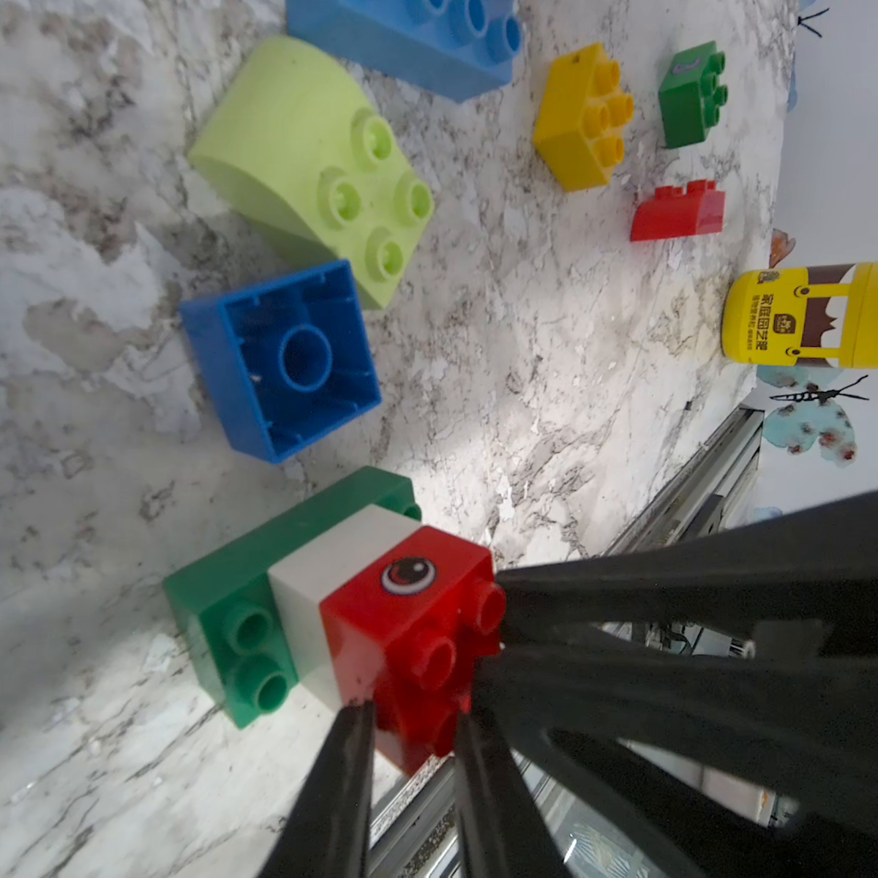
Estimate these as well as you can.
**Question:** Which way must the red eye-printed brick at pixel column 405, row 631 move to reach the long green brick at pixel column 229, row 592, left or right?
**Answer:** left

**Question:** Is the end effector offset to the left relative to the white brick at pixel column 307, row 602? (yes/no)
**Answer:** no

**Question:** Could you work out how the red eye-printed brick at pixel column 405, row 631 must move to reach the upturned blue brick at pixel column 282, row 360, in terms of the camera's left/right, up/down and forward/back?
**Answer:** left: 2.5 centimeters / up: 4.7 centimeters / forward: 1.6 centimeters

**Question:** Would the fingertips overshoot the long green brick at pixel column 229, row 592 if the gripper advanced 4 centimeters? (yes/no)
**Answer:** yes

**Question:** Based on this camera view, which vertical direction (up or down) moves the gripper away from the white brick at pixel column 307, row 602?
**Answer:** down

